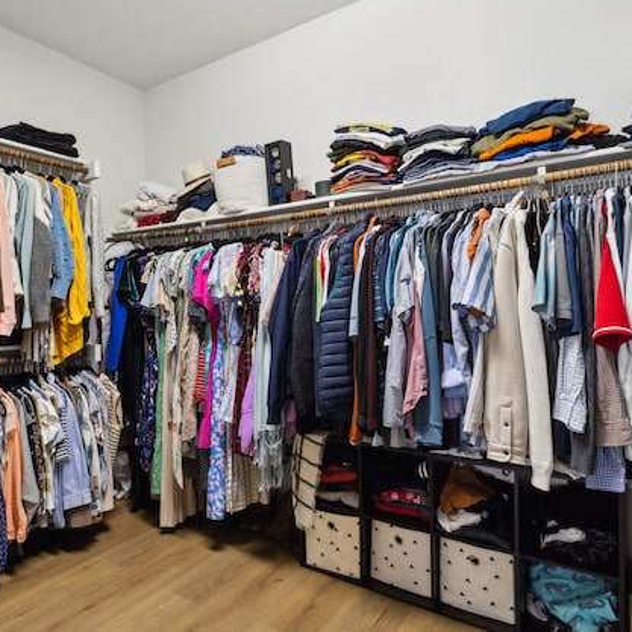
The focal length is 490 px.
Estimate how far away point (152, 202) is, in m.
3.202
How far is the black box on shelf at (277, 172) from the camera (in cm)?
258.2
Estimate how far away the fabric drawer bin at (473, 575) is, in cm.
186.4
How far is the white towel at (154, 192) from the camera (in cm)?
321.7
